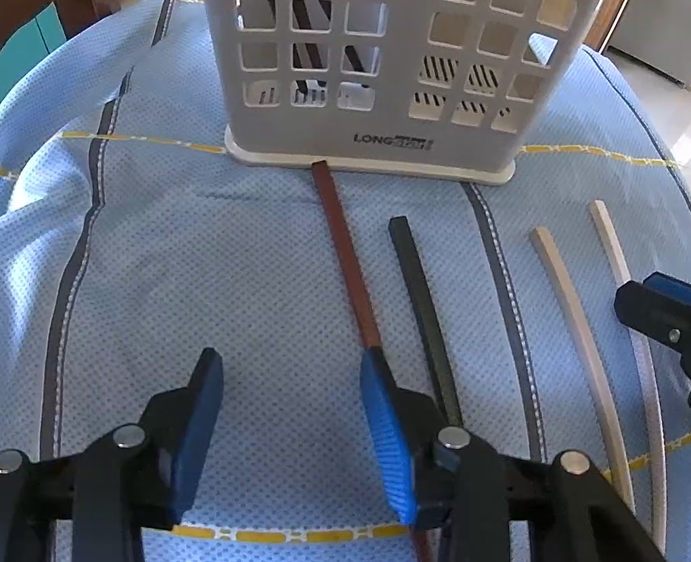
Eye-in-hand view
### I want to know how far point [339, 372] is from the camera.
around 14.5 cm

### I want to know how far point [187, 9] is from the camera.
around 23.9 cm

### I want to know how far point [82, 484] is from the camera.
around 6.0 cm

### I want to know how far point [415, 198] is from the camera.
around 17.9 cm

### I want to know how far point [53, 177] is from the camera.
around 16.2 cm

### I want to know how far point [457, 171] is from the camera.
around 18.2 cm

